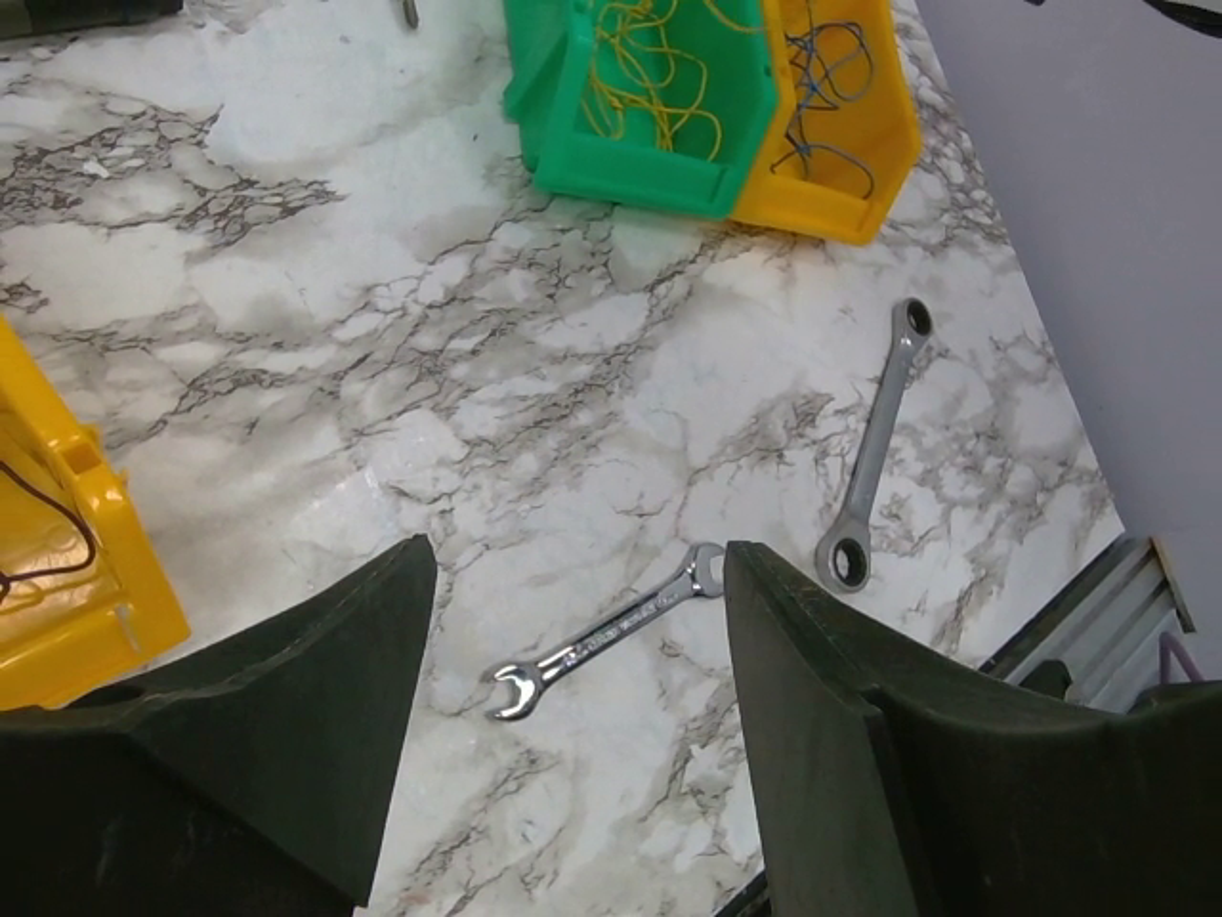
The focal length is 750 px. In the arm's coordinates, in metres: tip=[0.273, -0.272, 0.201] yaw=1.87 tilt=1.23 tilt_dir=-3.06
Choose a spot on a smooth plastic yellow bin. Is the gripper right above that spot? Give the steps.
Smooth plastic yellow bin: pixel (83, 621)
Spot straight below the gripper: (360, 626)
Offset right in the picture ≈ -0.090 m
Offset up in the picture ≈ -0.006 m
Picture right, in the arm's axes = (cos(yaw), sin(yaw)) = (cos(1.87), sin(1.87)) = (-0.295, 0.956)
Picture up, in the arm's axes = (-sin(yaw), cos(yaw)) = (-0.956, -0.295)
Move = offset right · picture right + offset up · picture up = -0.090 · (-0.295, 0.956) + (-0.006) · (-0.956, -0.295) = (0.032, -0.084) m
Target = tip + move = (0.273, -0.272) + (0.032, -0.084) = (0.305, -0.356) m
Length of the move = √(0.032² + (-0.084)²) = 0.090 m
Lined up (within 0.02 m)? 0.090 ≥ 0.02, so no
